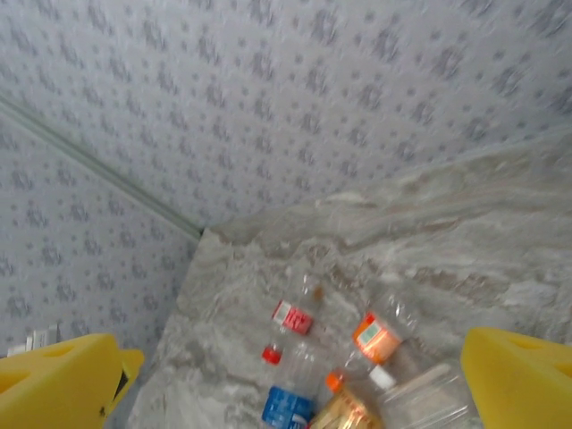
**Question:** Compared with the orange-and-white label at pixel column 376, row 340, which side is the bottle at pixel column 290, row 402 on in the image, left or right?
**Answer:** Left.

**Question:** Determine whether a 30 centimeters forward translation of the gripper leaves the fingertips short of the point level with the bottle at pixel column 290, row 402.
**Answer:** No.

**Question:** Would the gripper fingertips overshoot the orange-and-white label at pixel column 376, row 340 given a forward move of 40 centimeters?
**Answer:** Yes.

